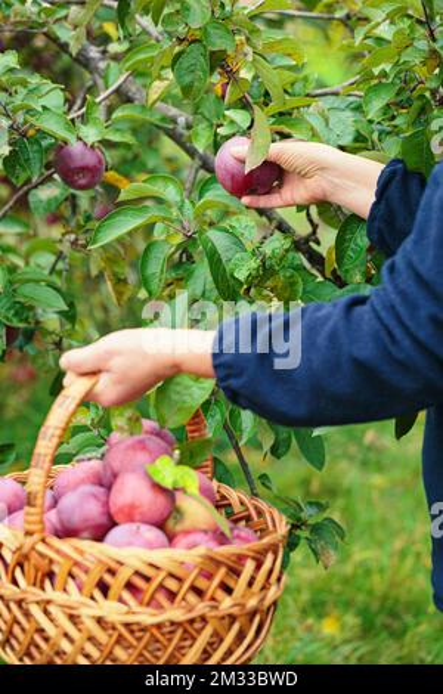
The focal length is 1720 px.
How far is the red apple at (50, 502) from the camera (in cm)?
194.9
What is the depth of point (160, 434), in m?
1.977
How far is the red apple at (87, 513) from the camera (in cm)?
185.5
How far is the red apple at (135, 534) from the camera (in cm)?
181.0
